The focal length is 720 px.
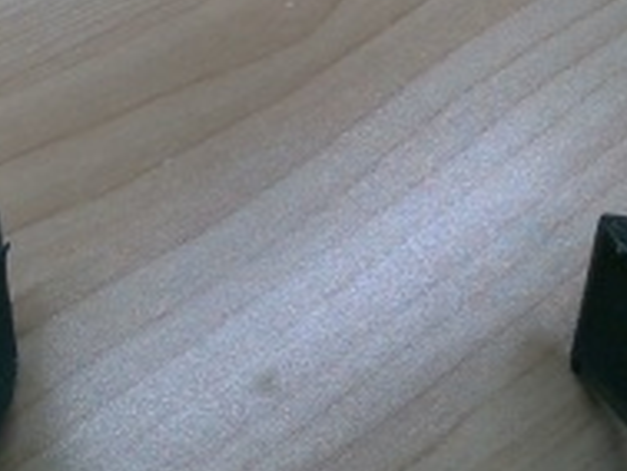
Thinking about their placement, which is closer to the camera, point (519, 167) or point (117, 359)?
point (117, 359)

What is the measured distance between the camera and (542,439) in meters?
0.10

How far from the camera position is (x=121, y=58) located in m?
0.13

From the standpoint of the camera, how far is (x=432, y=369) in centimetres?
10.6

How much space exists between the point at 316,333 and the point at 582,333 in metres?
0.04

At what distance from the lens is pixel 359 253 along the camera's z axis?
0.11 m

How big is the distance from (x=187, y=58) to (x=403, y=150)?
0.135 feet

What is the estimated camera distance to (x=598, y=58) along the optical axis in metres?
0.14

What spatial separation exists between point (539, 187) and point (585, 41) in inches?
1.33

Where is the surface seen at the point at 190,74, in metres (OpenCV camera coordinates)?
(-0.022, -0.028, 0.125)

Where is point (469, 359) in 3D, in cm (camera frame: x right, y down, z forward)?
(2.3, 1.8, 10.8)

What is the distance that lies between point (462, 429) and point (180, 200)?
0.06 metres

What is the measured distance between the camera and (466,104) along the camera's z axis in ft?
0.42

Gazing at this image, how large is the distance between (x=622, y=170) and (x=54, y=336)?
0.313 feet

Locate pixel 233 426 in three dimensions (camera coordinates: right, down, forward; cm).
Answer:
(-1.1, 2.7, 9.9)

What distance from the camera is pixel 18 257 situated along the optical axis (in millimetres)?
107

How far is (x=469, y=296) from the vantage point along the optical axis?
112 millimetres

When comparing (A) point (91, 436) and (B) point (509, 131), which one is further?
(B) point (509, 131)

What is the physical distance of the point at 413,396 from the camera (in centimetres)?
10.4

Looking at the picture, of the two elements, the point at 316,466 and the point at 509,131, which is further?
the point at 509,131

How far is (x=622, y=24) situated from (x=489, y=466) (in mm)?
87
